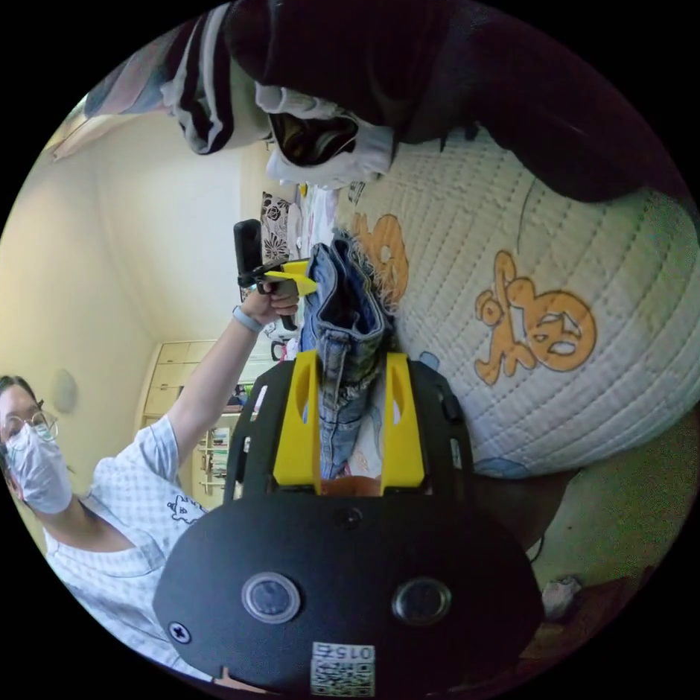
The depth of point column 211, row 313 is 323 centimeters.
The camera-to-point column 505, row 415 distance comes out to 9 centimeters.
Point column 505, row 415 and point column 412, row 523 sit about 9 centimeters from each other.
